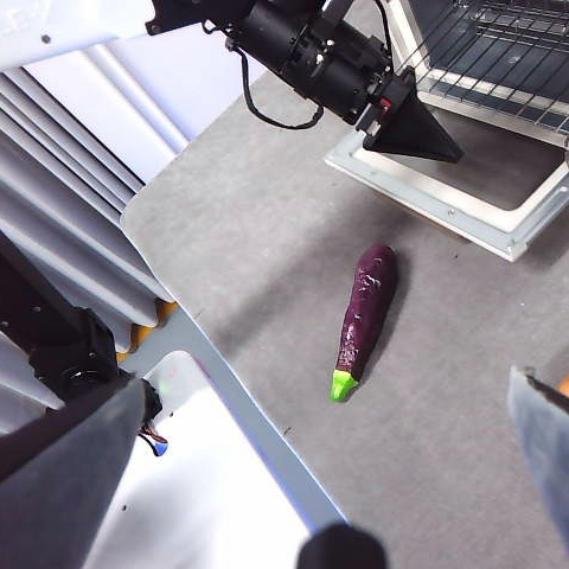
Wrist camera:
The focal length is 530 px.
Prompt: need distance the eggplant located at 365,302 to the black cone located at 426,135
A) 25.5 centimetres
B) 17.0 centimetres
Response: B

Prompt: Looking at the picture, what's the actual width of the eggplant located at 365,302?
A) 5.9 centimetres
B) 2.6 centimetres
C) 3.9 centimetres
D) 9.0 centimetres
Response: C

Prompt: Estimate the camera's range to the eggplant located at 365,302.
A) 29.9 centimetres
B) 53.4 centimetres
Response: B

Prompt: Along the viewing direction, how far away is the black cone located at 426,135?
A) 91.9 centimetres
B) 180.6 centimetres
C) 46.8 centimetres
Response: C

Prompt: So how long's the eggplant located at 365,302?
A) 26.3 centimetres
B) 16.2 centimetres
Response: B

